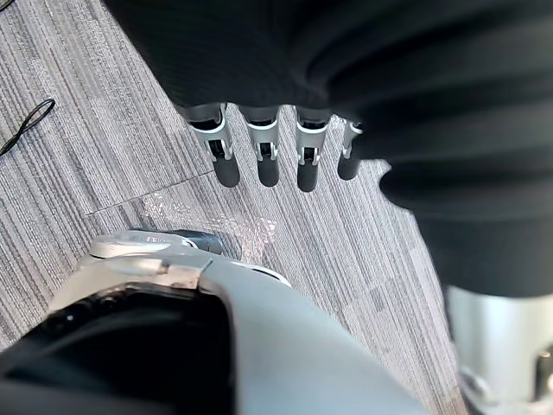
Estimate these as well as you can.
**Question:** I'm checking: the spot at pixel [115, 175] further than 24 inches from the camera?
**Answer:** no

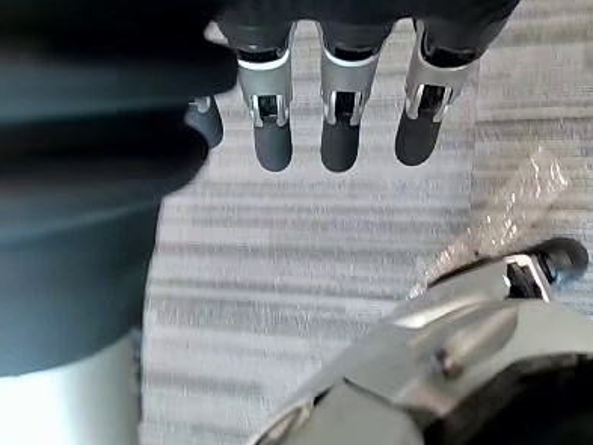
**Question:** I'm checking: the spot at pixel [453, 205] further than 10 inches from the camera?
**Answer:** yes

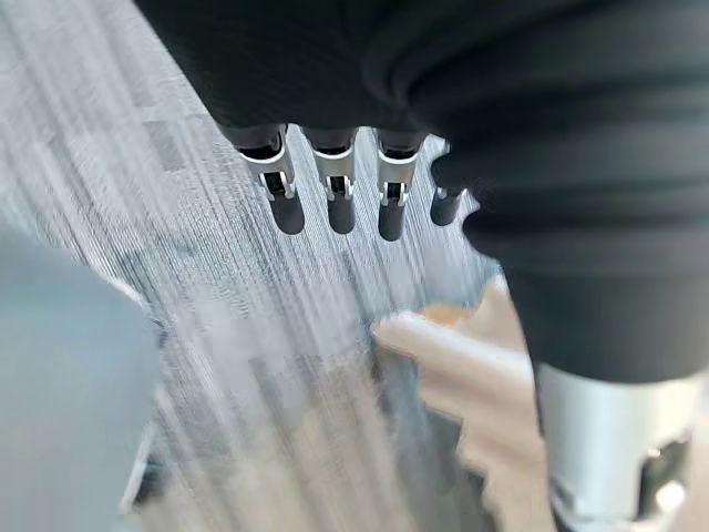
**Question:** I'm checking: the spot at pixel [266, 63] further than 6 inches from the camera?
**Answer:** no

